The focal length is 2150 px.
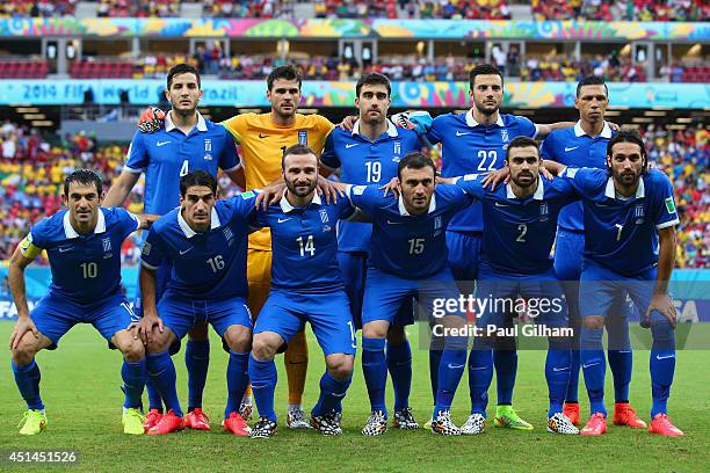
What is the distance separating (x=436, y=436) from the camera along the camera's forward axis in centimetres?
1470

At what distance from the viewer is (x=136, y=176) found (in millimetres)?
16672

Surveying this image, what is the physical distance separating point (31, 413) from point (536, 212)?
12.8 ft

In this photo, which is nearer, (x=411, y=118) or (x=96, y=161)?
(x=411, y=118)

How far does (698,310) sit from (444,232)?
2197 cm

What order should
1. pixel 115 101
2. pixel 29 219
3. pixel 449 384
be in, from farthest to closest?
pixel 115 101 > pixel 29 219 > pixel 449 384

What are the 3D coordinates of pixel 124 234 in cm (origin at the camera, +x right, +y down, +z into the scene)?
(-166, -1, 1552)

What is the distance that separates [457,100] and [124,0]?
45.9ft

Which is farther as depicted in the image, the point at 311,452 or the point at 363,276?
the point at 363,276

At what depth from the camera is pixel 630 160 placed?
14.7m

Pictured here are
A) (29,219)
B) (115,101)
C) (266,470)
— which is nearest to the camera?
(266,470)

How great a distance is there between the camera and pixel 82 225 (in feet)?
49.8

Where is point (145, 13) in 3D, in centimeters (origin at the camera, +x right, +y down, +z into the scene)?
(-725, -773, 7437)

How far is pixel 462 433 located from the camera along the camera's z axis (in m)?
14.9

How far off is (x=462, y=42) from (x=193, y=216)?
63.5 metres

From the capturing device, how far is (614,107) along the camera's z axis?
70937 millimetres

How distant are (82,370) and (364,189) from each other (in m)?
11.1

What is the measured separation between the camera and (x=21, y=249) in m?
15.3

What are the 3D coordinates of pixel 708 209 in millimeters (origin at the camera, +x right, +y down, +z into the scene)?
(9463, -730, 57562)

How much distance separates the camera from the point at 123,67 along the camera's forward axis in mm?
70250

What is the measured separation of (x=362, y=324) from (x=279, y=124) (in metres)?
2.04

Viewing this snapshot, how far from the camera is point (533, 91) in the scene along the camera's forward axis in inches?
2734
